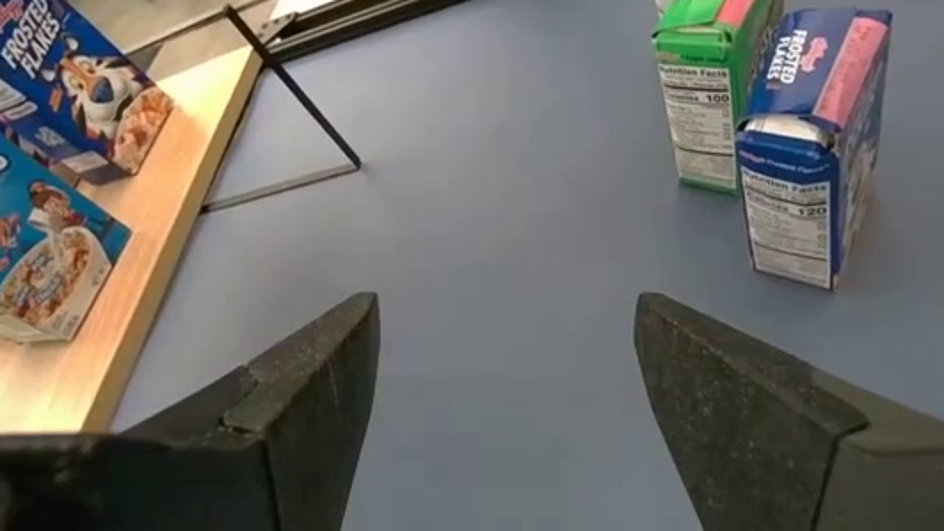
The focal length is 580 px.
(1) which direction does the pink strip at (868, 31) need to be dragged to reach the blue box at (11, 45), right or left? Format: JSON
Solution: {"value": "left"}
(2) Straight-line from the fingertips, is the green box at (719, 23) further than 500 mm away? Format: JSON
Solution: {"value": false}
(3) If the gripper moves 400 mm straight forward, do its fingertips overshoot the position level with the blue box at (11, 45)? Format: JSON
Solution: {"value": true}
